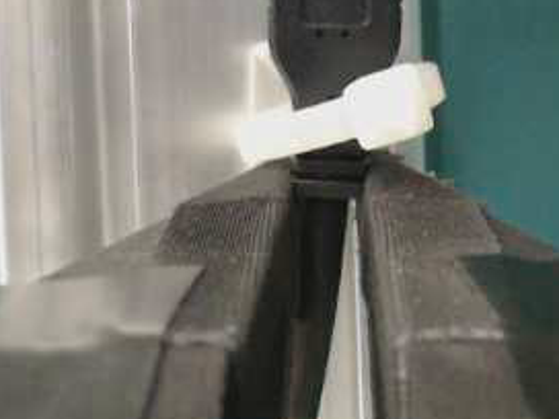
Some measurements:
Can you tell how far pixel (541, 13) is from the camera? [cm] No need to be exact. 22
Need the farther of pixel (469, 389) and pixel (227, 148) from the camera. pixel (227, 148)
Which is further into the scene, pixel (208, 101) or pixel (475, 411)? pixel (208, 101)
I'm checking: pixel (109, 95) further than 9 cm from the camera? yes
